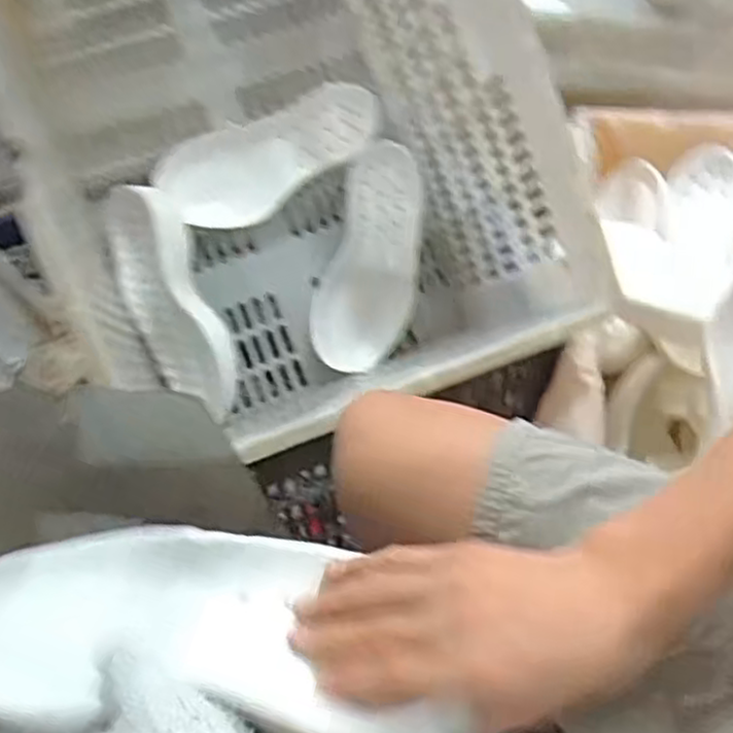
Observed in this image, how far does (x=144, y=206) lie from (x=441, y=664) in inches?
30.77

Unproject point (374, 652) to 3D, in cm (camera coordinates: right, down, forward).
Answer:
(0.4, 14.0, 37.9)

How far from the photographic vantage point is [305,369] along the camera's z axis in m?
1.073

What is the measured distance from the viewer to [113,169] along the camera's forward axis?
103.8cm

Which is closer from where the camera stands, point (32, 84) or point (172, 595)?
point (172, 595)

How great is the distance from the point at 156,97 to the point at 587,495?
82.9cm

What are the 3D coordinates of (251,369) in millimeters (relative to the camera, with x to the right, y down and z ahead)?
(-157, 4, 1052)

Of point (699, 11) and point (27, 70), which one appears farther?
point (699, 11)

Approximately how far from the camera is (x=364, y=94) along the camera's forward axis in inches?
41.90

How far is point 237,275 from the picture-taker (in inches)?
42.59

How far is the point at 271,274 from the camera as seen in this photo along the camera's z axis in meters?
1.091

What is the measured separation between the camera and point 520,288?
0.893 m

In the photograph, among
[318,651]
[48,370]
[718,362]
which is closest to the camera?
[318,651]

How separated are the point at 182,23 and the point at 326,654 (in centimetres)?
100.9

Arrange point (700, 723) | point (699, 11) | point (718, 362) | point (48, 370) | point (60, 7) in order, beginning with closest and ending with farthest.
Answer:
point (700, 723)
point (48, 370)
point (718, 362)
point (60, 7)
point (699, 11)

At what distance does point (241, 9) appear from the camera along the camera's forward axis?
1114 mm

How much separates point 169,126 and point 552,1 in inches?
31.89

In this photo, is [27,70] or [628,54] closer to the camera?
[27,70]

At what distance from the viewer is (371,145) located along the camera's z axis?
3.529ft

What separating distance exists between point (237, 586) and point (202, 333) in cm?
56.6

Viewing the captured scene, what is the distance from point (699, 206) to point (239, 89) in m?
0.637

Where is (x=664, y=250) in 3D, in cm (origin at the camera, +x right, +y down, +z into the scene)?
(35.7, -13.9, 92.2)

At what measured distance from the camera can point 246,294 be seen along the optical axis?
3.556 ft
